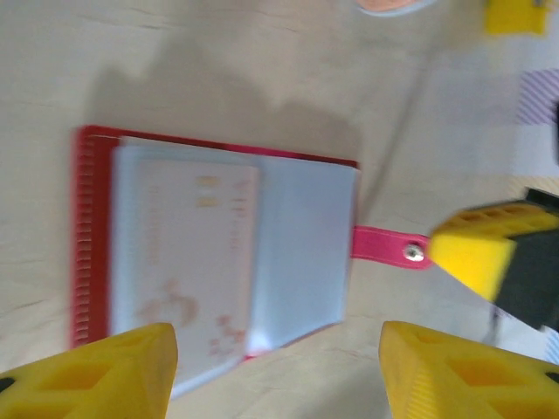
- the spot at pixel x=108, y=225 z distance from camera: 11 cm
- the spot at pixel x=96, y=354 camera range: 7 cm
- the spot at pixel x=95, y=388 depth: 6 cm
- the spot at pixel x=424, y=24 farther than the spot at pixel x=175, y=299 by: 14 cm
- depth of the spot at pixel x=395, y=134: 25 cm
